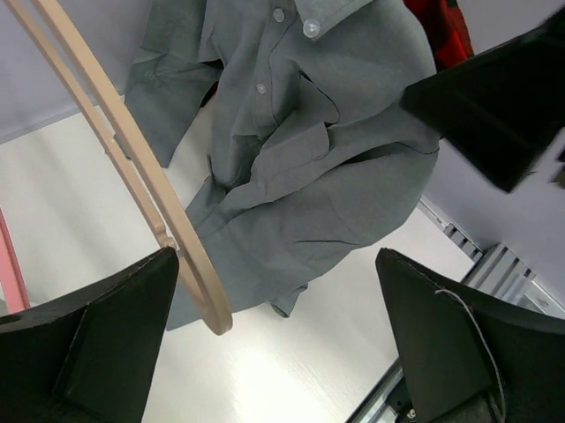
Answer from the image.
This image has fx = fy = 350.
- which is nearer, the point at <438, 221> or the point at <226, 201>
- The point at <226, 201>.
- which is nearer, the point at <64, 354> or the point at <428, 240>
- The point at <64, 354>.
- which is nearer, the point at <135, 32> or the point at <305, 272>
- The point at <305, 272>.
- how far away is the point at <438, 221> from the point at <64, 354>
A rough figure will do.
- 759 mm.
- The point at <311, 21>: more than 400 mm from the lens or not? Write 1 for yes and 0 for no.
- 0
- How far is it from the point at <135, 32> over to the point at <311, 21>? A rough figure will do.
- 532 mm.
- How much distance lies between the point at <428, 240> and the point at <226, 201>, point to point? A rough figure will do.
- 409 mm.
